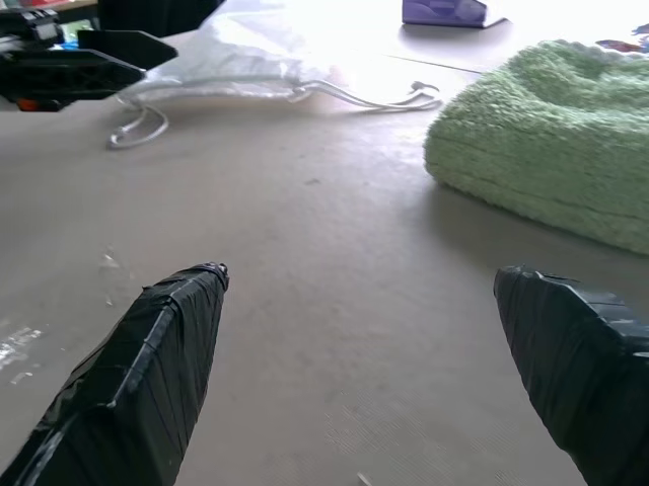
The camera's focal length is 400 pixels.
depth from camera for the point at (606, 471)
I need it in metres. Leave out the unit. 0.062
Depth reading at the point at (367, 134), in metres? Leave out the unit. 0.271
Which sits further from the lens, the point at (529, 320) or the point at (439, 34)? point at (439, 34)
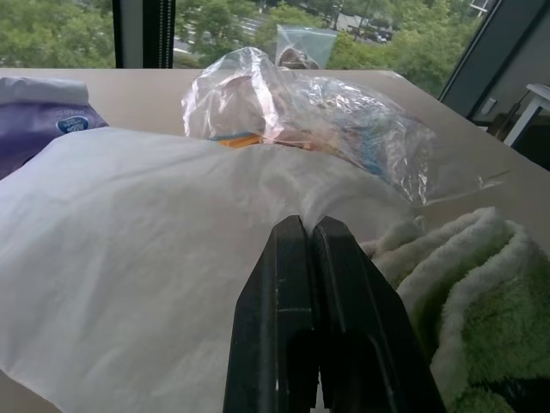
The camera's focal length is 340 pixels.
depth from camera for the point at (54, 95)
I need it in metres. Leave out the unit. 0.253
Depth reading at the point at (192, 175), in metres? Leave out the unit. 0.135
Which sits further from the lens, the point at (180, 339) or the point at (218, 250)? point at (218, 250)
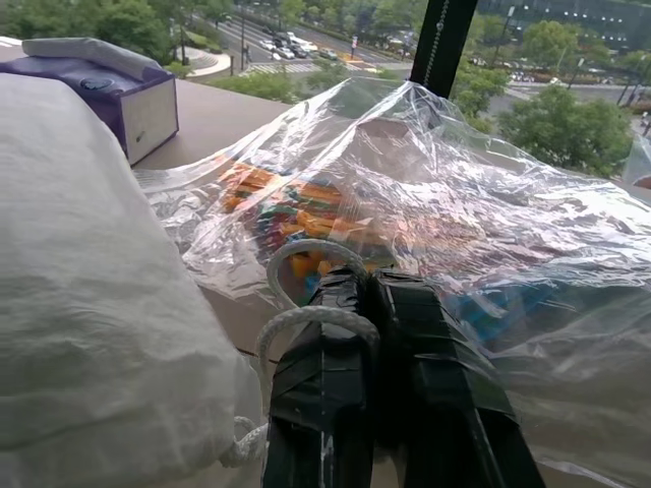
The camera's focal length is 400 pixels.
depth from camera for the point at (59, 131)
I need it in metres. Leave out the unit. 0.175
Depth reading at the point at (226, 435), in metres? Leave out the unit. 0.092
Which sits further from the lens, the point at (20, 166) or the point at (153, 159)? point at (153, 159)
